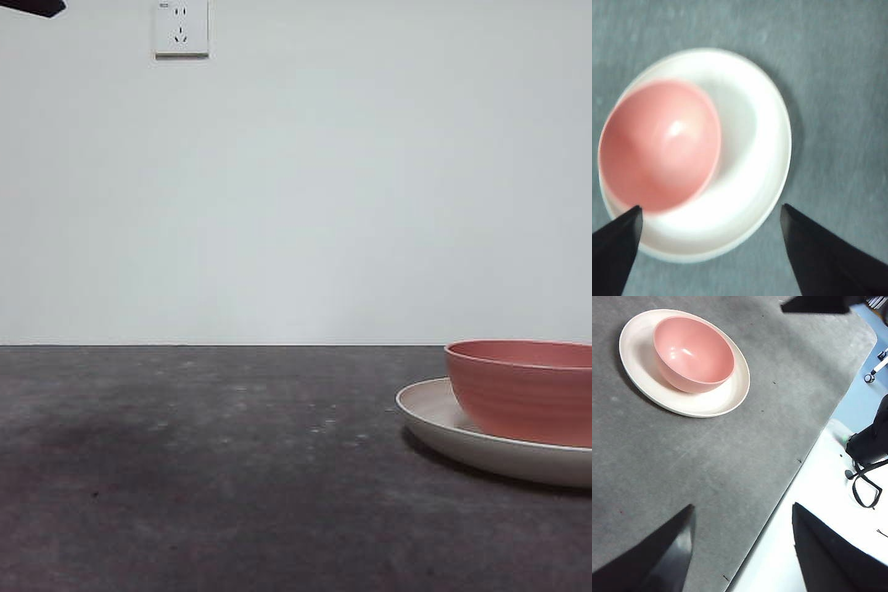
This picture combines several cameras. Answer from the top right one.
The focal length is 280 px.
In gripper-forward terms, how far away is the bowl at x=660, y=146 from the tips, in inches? About 7.1 in.
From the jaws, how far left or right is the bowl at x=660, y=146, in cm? Left by 5.5 cm.
